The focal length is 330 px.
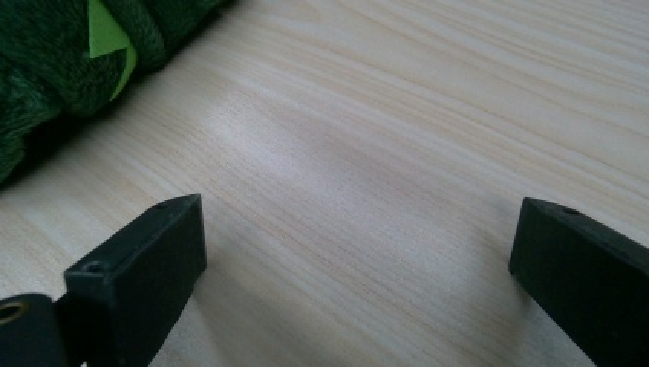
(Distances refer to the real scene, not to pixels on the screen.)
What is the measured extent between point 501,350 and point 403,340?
0.085 feet

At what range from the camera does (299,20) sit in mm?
150

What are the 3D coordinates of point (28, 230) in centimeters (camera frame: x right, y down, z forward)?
(-9.3, 1.5, 10.4)

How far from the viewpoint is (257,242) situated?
0.102m

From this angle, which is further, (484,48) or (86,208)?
(484,48)

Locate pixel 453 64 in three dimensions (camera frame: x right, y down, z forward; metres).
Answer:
(0.054, -0.049, 0.137)

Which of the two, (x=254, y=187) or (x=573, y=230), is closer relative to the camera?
(x=573, y=230)

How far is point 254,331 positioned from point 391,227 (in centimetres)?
5.0

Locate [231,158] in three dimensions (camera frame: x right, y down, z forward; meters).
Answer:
(-0.032, -0.009, 0.116)

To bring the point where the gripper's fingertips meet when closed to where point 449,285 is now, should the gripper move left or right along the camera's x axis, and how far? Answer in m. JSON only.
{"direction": "right", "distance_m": 0.027}

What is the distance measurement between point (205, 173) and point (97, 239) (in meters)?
0.038

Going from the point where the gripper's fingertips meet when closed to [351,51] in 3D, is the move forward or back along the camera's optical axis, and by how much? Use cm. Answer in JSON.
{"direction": "forward", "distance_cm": 2.8}

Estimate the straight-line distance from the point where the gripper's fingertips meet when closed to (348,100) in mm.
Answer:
42

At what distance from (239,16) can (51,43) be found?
76 millimetres

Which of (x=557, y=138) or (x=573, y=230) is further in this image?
(x=557, y=138)

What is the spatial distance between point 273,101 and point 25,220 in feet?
0.297

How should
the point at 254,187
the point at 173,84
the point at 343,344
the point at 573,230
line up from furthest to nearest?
the point at 173,84 → the point at 254,187 → the point at 343,344 → the point at 573,230

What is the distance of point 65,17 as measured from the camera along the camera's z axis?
0.101 m

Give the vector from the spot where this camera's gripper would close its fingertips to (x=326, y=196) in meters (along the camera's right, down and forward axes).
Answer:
(-0.008, -0.002, -0.003)

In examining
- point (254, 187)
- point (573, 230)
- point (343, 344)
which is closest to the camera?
point (573, 230)

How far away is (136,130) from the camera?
0.122 metres

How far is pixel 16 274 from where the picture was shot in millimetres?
98

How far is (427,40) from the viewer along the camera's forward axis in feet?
0.471

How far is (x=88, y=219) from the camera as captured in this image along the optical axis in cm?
10.6

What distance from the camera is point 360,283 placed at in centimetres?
9.6

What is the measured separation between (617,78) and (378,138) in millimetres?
101

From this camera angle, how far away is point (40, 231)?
104 millimetres
